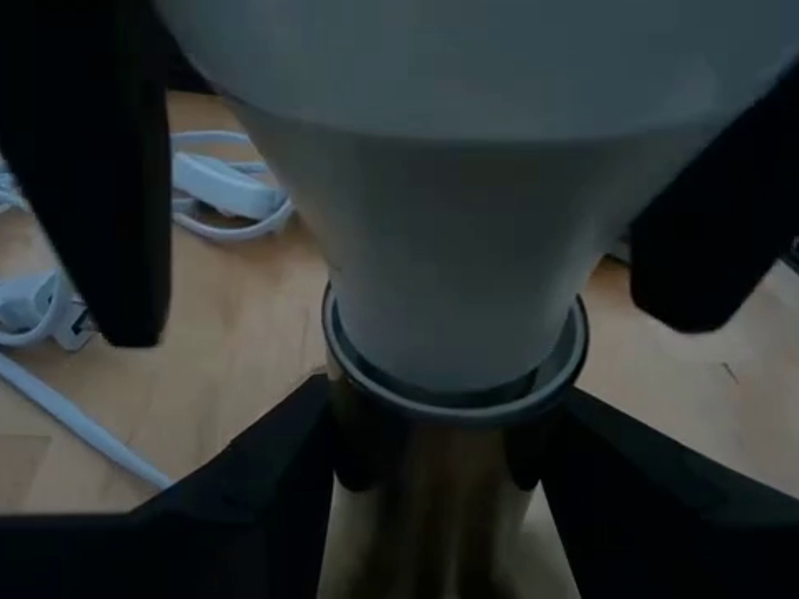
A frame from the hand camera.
### Estimate the distance from the fingertips to the bulb at x=448, y=200. Answer in millimeters. Number only.
70

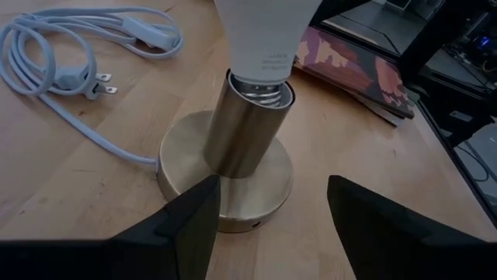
### Estimate the distance from the fingertips to the socket tube at x=244, y=128. Answer in millimeters. Number only.
40

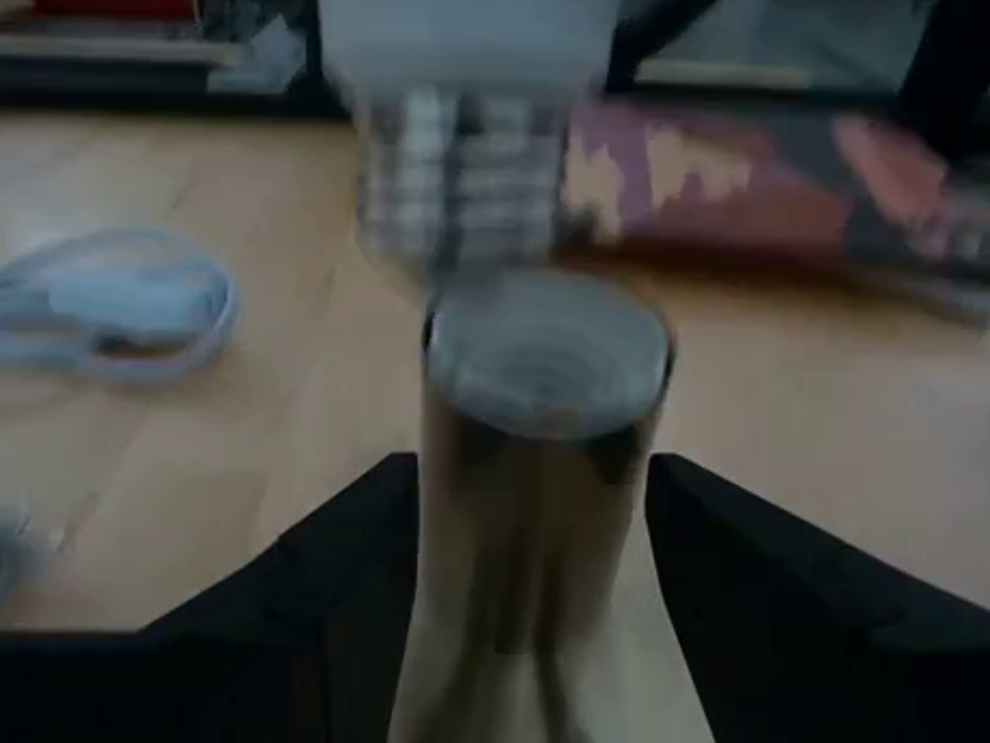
### Estimate the distance from the fingertips to the cylinder at x=547, y=429. Answer in millimeters. Number only.
18

